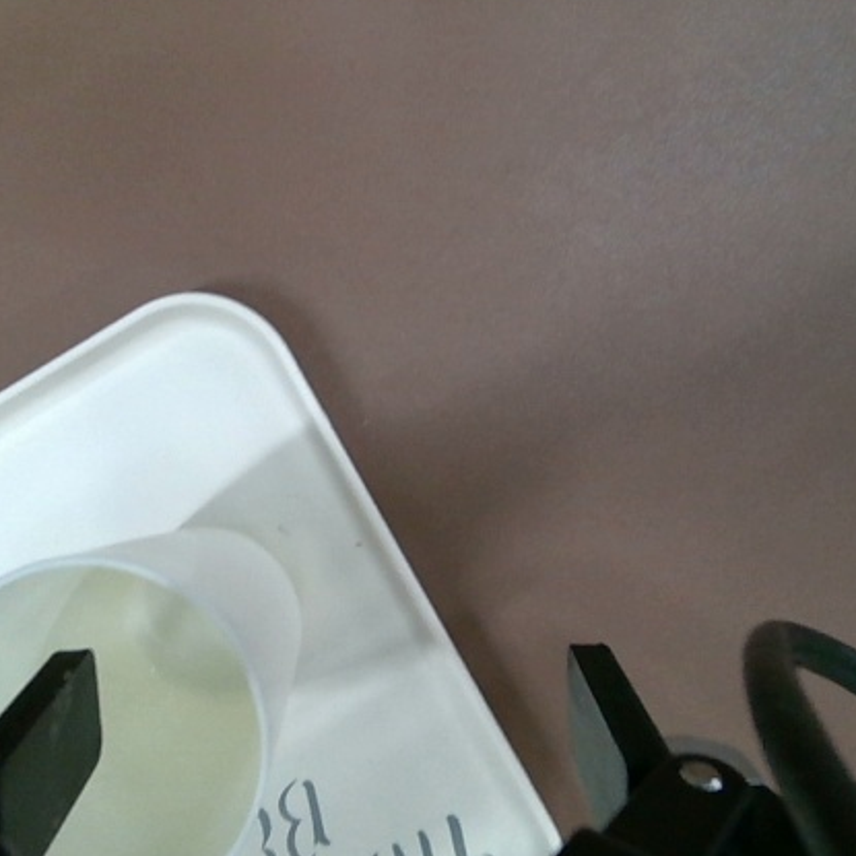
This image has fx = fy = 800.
hey, quick one: which side does the cup near <176, 710> need to scoot toward to be centred horizontally in the picture?
Answer: Right
Does the straight-line distance between the gripper's fingertips and the tray near <180, 417> exceed 5 cm? Answer yes or no.
Answer: Yes
If the gripper travels 20 cm the way it's pointing, do its fingertips stop short of the point level with the cup near <176, 710>? Answer yes or no.
Answer: No
To bring the cup near <176, 710> over to the tray near <180, 417>, does the robot need to move it down or up in the image?
Answer: Up
